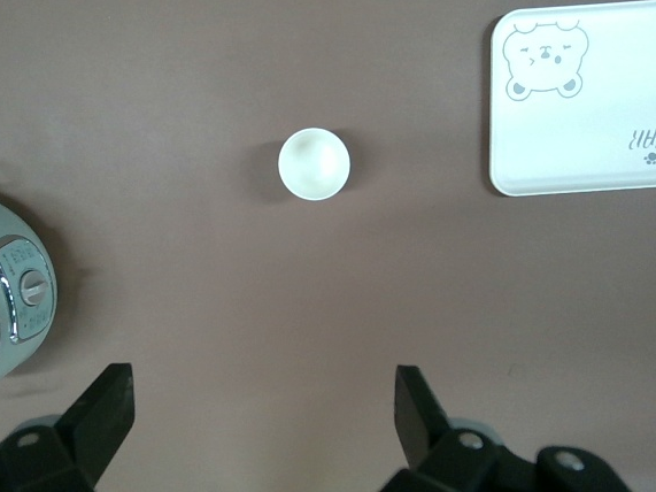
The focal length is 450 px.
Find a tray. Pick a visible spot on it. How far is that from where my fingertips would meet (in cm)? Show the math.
Where the fingertips would meet: pixel (264, 389), depth ≈ 16.4 cm
Tray: pixel (572, 69), depth ≈ 53.7 cm
Ahead = object depth - fingertip depth = 53.7 - 16.4 = 37.3 cm
Right of the fingertips ≈ 35.2 cm
Down from the fingertips ≈ -24.7 cm
Distance = √(ahead² + right² + down²) = √(37.3² + 35.2² + (-24.7)²) = 56.9 cm
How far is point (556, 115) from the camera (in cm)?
54.7
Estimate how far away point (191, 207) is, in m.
0.573
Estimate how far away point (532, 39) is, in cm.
53.0
